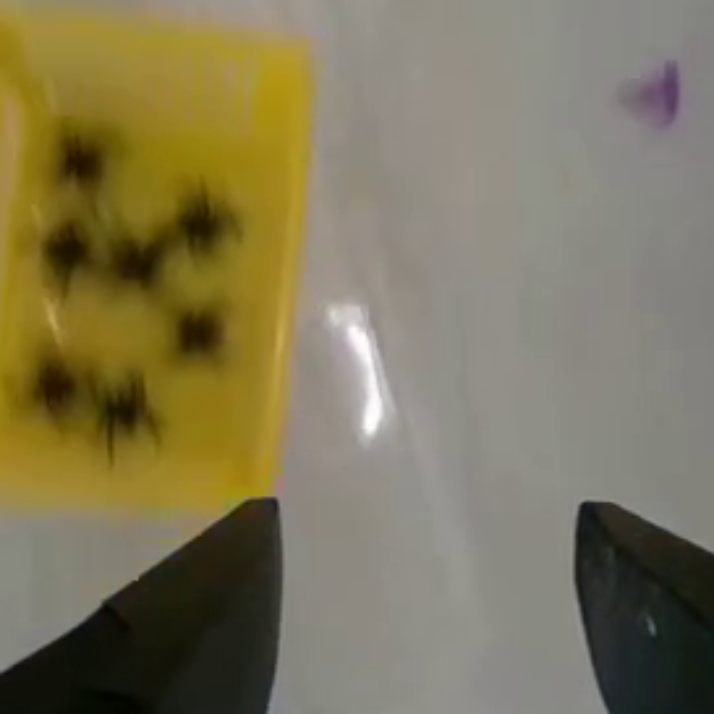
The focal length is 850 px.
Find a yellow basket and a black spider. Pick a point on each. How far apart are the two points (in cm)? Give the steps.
Yellow basket: at (119, 121), depth: about 31.2 cm
Black spider: at (124, 404), depth: about 30.7 cm
Gap across the image: about 10.4 cm
Depth gap = 31.2 - 30.7 = 0.5 cm
Total distance = sqrt(gap across the image^2 + depth gap^2) = sqrt(10.4^2 + 0.5^2) = 10.4 cm
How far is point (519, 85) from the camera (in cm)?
33.8
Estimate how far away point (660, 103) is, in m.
0.345
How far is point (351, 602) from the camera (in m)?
0.318
